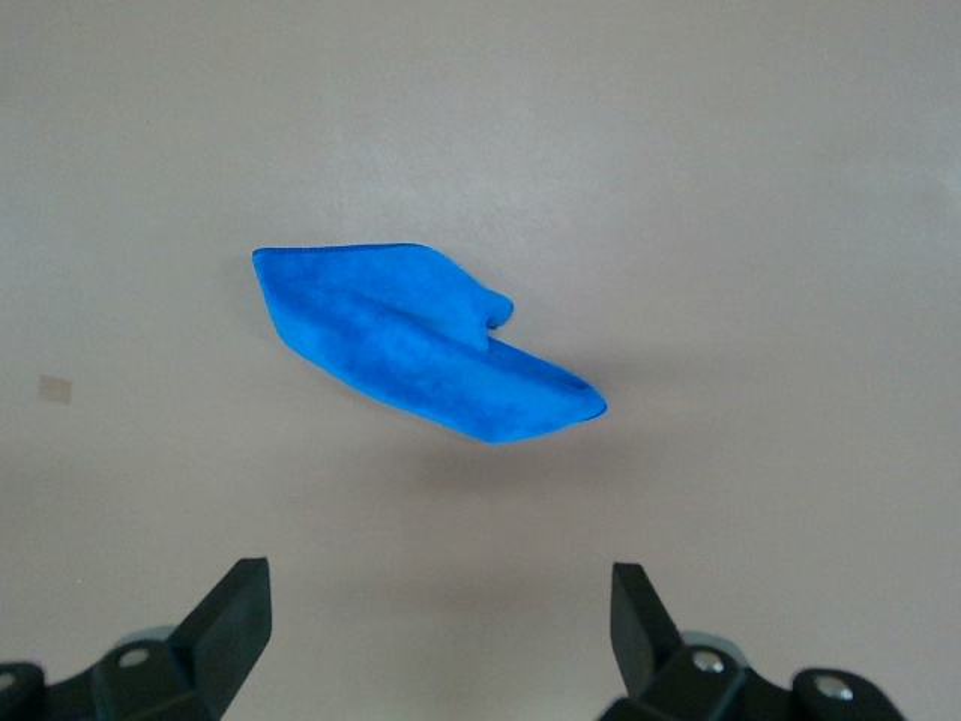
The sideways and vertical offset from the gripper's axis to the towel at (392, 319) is 6.8 cm to the left and 5.7 cm up.
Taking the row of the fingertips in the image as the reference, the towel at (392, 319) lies above it.
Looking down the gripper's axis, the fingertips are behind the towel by 36.7 cm.
